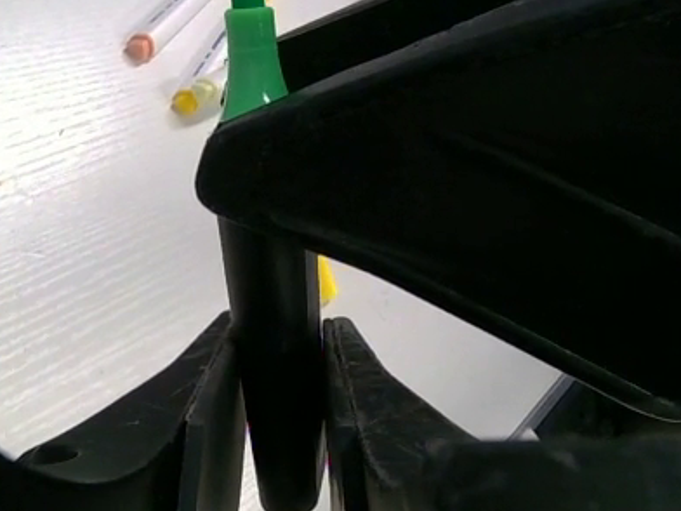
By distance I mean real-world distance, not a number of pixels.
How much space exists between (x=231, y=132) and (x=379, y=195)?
0.077ft

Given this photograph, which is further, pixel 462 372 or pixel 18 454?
pixel 462 372

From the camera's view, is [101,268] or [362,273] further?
[362,273]

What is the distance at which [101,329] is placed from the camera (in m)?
0.285

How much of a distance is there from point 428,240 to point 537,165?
0.019 metres

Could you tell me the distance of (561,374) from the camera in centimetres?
50.3

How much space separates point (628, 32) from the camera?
0.079m

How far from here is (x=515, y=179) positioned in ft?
0.299

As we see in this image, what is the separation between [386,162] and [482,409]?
0.365 meters

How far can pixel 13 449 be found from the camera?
25.1cm

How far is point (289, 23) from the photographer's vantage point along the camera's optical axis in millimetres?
402

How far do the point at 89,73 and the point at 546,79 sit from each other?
273 mm

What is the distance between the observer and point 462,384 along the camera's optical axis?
427 millimetres

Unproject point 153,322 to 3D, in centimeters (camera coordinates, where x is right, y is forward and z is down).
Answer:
(-8.4, 30.1, 3.0)

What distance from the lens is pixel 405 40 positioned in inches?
4.65

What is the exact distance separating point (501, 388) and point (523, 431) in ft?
0.112

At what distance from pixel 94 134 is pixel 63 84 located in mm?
26

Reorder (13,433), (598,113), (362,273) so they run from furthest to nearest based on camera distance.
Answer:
1. (362,273)
2. (13,433)
3. (598,113)

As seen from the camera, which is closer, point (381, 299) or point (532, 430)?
point (381, 299)

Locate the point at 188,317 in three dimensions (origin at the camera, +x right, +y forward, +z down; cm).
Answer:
(-7.1, 31.3, 2.9)

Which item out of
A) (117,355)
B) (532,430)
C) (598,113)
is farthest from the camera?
(532,430)

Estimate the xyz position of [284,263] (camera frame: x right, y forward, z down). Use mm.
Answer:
(-10, 117, 1)

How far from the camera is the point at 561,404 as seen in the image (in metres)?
0.481
